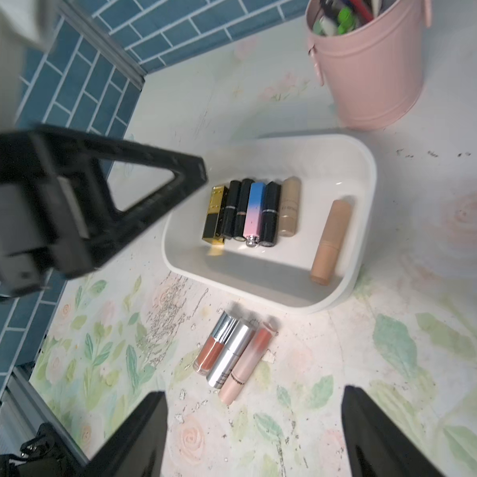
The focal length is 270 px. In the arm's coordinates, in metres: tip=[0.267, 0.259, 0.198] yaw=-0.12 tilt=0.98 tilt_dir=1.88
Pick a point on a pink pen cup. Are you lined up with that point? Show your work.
Pink pen cup: at (369, 71)
Where the gripper would land if lowered vertically: (359, 381)
Error right in the image ≈ 0.061 m
Error up in the image ≈ 0.247 m
Image right, in the arm's axes = (cos(yaw), sin(yaw)) = (cos(-0.12), sin(-0.12)) = (0.993, -0.120)
Image up, in the arm's axes = (-sin(yaw), cos(yaw)) = (0.120, 0.993)
Move = error right × image right + error up × image up = 0.061 × (0.993, -0.120) + 0.247 × (0.120, 0.993) = (0.090, 0.238) m
New position = tip + move = (0.267, 0.259) + (0.090, 0.238) = (0.357, 0.497) m
Distance to move = √(0.090² + 0.238²) = 0.254 m
Lined up (within 0.02 m)? 0.254 ≥ 0.02, so no
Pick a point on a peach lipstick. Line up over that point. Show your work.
Peach lipstick: at (330, 241)
Where the gripper would land if lowered vertically: (359, 381)
Error right in the image ≈ -0.007 m
Error up in the image ≈ 0.124 m
Image right, in the arm's axes = (cos(yaw), sin(yaw)) = (cos(-0.12), sin(-0.12)) = (0.993, -0.120)
Image up, in the arm's axes = (-sin(yaw), cos(yaw)) = (0.120, 0.993)
Move = error right × image right + error up × image up = -0.007 × (0.993, -0.120) + 0.124 × (0.120, 0.993) = (0.008, 0.124) m
New position = tip + move = (0.267, 0.259) + (0.008, 0.124) = (0.275, 0.383) m
Distance to move = √(0.008² + 0.124²) = 0.124 m
Lined up already (within 0.02 m)? 0.124 ≥ 0.02, so no
